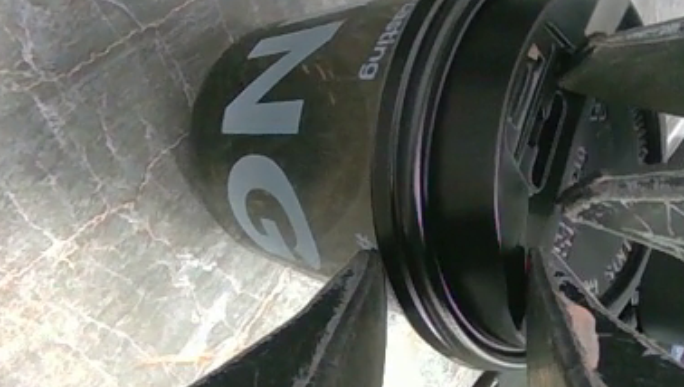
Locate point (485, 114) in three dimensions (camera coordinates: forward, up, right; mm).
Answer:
(133, 14, 25)

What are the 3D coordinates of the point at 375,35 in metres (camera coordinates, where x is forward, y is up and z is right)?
(0.156, 0.032, 0.007)

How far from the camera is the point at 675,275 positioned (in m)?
0.37

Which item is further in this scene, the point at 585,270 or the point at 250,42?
the point at 250,42

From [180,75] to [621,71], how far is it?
113mm

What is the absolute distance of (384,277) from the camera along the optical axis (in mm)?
140

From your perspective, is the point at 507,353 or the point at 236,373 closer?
the point at 236,373

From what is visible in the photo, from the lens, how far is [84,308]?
20.0 centimetres

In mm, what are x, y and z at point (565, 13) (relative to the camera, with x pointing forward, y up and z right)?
(144, 34, 42)

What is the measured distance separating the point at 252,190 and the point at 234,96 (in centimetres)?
2.5

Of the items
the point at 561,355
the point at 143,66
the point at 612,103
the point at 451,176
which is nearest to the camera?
the point at 561,355

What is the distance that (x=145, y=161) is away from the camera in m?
0.20

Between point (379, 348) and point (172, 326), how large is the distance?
10.1 cm

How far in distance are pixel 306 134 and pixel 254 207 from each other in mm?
31

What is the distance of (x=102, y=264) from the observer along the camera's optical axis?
201 mm

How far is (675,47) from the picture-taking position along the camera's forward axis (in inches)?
5.58

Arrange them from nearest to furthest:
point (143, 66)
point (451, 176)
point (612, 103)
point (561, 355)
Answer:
point (561, 355) < point (451, 176) < point (612, 103) < point (143, 66)

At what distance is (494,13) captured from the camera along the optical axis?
14.1cm

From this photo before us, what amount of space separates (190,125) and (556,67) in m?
0.10

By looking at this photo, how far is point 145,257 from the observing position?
209 millimetres

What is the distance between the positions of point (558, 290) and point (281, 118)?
0.08 metres

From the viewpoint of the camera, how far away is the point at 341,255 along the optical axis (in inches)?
6.35

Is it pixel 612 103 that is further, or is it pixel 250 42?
pixel 250 42
